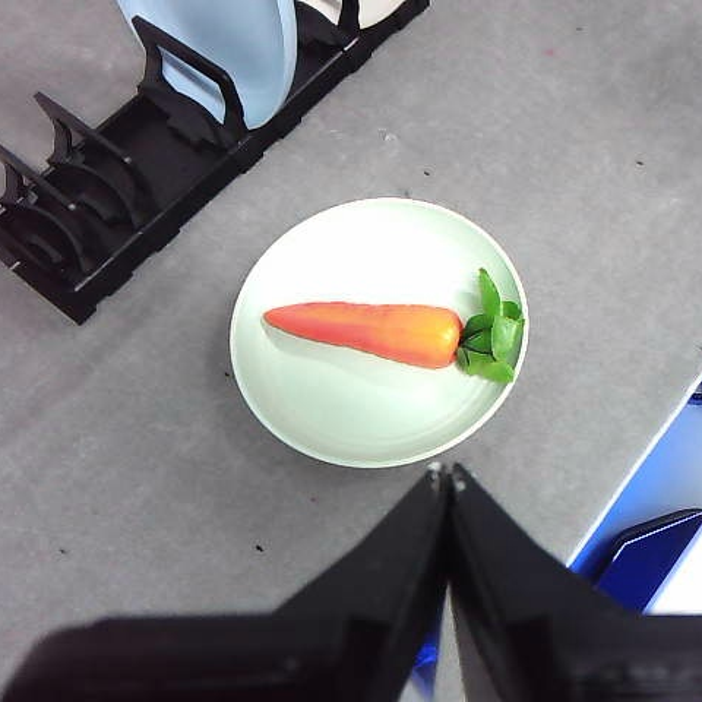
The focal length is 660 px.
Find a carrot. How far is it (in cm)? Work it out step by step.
Location: (417, 335)
Opposite edges: (285, 305), (458, 342)
Apparent size = √((458 − 285)² + (342 − 305)²) = 177 px
Physical size ≈ 12.7 cm
Distance from the camera = focal length × physical size / apparent size = 660 × 12.7 / 177 = 47.4 cm
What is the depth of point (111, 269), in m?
0.481
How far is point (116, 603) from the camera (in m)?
0.405
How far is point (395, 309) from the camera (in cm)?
44.9
